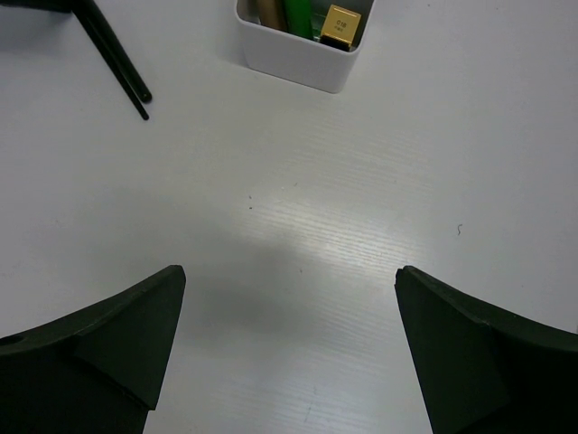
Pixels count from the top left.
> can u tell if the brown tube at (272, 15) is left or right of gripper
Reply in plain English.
It's left for the brown tube at (272, 15).
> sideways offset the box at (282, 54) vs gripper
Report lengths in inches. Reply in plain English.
From here, 0.2 in left.
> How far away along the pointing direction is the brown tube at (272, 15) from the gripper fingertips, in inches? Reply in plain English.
8.3 in or so.
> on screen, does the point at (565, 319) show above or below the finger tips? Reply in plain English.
In the image, the point at (565, 319) is below the finger tips.
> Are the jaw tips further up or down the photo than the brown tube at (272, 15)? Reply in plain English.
In the photo, the jaw tips appear further down.
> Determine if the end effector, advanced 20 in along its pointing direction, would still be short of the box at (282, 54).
no
